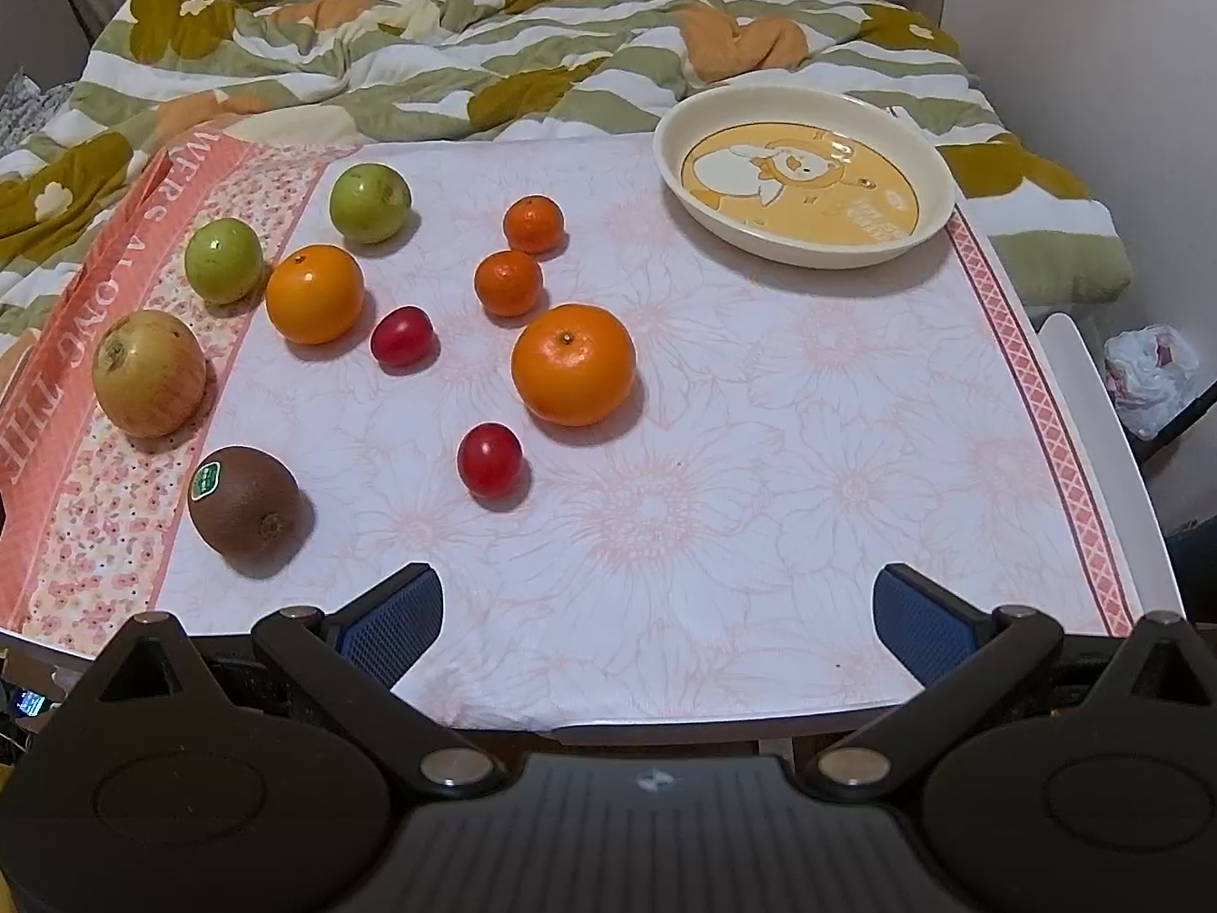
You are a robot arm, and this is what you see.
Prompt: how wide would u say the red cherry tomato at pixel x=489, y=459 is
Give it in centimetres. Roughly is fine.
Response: 3 centimetres.

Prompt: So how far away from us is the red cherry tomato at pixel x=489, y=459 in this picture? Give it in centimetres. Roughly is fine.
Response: 29 centimetres.

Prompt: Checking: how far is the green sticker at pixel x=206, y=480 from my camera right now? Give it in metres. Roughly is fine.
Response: 0.25 metres.

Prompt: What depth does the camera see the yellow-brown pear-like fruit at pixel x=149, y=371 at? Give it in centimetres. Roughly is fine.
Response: 28 centimetres.

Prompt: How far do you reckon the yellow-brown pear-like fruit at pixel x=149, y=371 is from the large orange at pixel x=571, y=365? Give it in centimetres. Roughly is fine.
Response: 23 centimetres.

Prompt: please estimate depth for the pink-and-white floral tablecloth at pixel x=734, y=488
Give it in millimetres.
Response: 306 millimetres.

